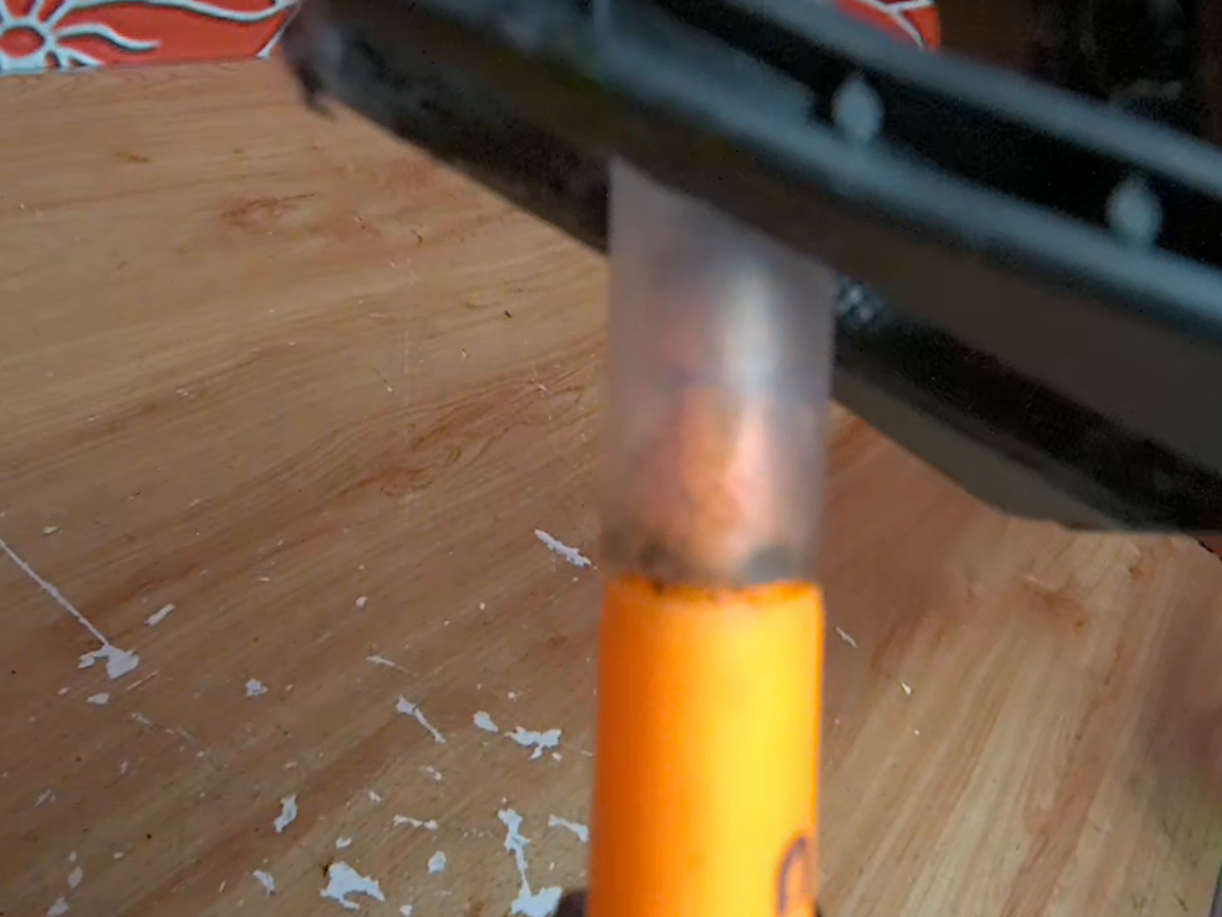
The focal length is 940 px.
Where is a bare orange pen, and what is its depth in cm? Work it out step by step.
Pixel: (701, 874)
Edge pixels: (599, 717), (818, 723)
Size in pixels = √((818 − 599)² + (723 − 717)²) = 219 px
True size ≈ 1.4 cm
Depth = focal length × true size ÷ size in pixels = 940 × 1.4 ÷ 219 = 6.0 cm
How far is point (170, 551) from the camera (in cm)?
34.9
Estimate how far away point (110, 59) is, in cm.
60.2
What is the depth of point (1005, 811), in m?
0.398
